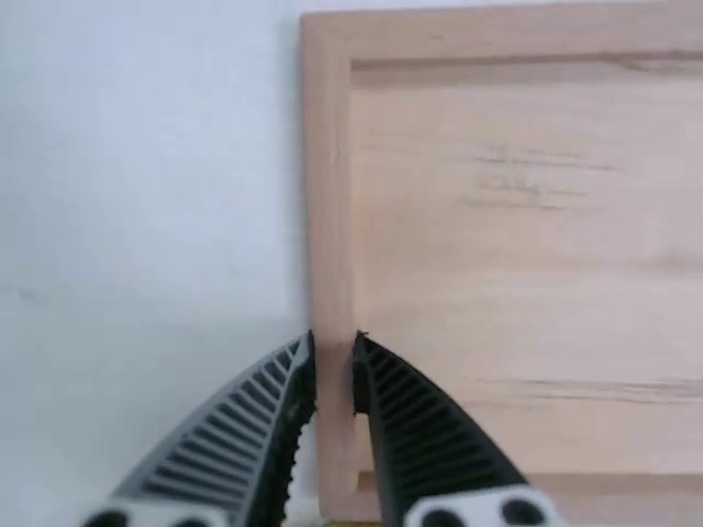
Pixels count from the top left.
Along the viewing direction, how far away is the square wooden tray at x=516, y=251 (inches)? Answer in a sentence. It's roughly 5.6 inches from the lens.
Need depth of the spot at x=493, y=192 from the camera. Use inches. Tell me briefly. 5.5 inches.
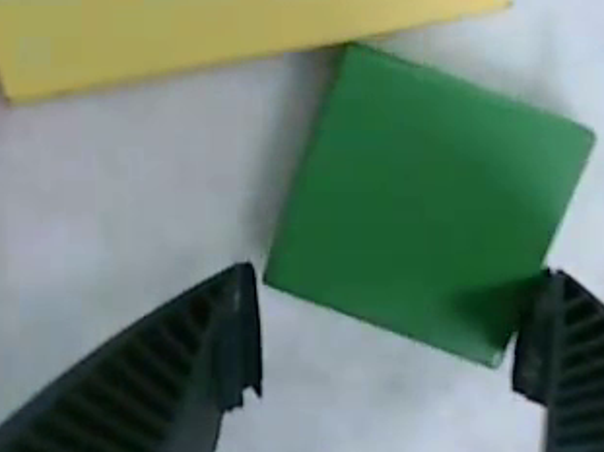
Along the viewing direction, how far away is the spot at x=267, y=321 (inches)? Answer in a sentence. It's roughly 5.5 inches from the lens.
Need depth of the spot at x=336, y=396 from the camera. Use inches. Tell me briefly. 5.6 inches.
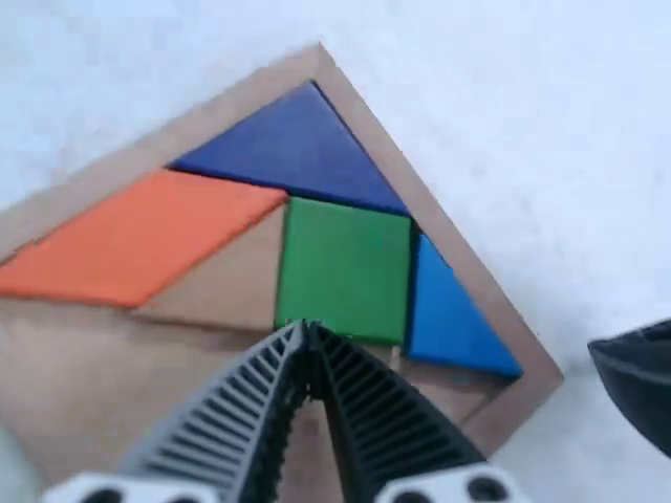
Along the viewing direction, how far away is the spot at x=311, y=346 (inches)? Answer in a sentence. It's roughly 4.7 inches from the lens.
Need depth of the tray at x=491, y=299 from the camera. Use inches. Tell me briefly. 5.8 inches.
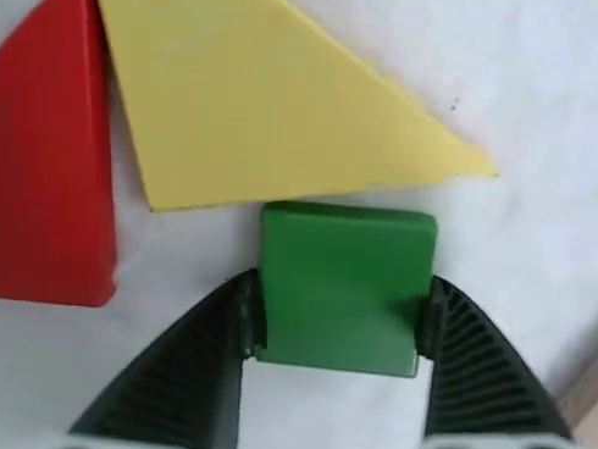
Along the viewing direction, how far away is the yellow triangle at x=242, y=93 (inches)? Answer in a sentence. It's roughly 4.2 inches from the lens.
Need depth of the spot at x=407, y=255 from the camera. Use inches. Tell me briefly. 4.6 inches.
